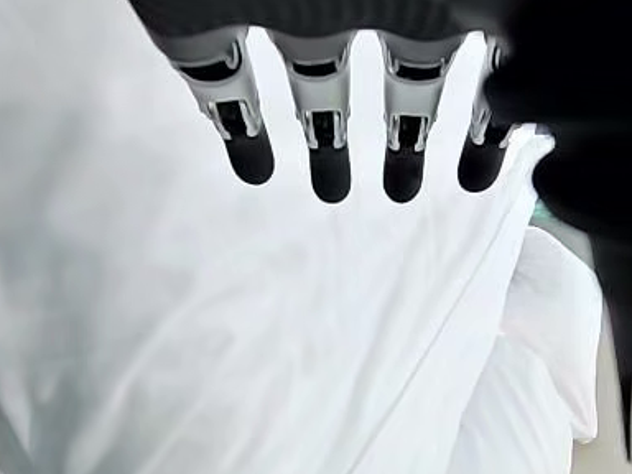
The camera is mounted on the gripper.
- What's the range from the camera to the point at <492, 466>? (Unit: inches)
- roughly 26.3 in
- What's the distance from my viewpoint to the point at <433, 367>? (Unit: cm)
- roughly 55.8 cm
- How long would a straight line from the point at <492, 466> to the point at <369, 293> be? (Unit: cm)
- roughly 41.5 cm
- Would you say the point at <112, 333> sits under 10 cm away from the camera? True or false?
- false
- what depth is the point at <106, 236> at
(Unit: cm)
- roughly 24.0 cm
